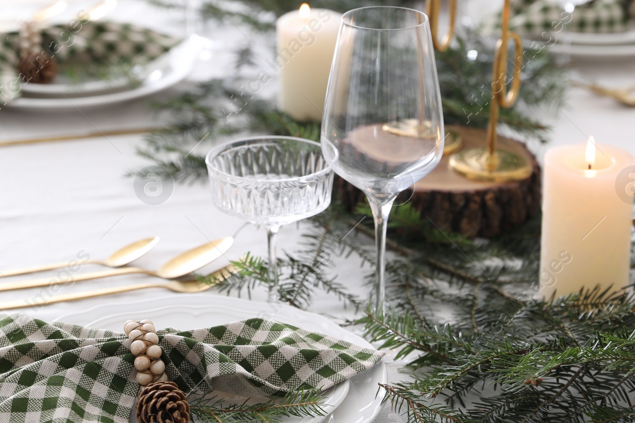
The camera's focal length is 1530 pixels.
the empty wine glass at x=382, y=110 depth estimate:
108.3cm
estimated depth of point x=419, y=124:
108.3cm
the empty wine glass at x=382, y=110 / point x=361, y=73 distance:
3.0cm
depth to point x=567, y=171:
115.4cm
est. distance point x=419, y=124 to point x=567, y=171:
14.4cm
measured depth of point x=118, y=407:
100.5cm
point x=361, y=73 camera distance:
108.5cm
